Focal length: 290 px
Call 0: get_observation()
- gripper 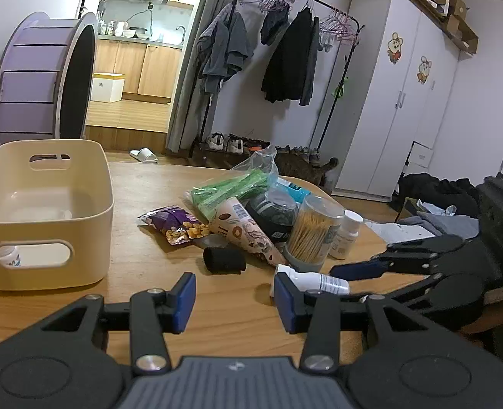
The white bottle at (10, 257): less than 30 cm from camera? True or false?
True
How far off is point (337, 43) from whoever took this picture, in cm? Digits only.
208.2
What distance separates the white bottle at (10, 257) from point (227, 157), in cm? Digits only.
202.9
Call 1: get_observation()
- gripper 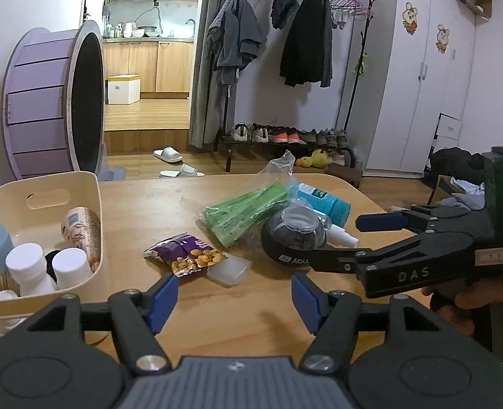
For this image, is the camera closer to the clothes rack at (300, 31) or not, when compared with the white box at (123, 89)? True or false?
True
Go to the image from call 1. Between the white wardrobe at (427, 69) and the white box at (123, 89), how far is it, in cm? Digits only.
293.9
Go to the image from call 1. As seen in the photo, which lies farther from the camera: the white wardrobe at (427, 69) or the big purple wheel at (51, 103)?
white wardrobe
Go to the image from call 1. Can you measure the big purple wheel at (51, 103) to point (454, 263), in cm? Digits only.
107.1
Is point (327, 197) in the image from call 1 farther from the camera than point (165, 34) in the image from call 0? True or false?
False
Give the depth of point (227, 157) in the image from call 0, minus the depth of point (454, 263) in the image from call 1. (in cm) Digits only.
199.8
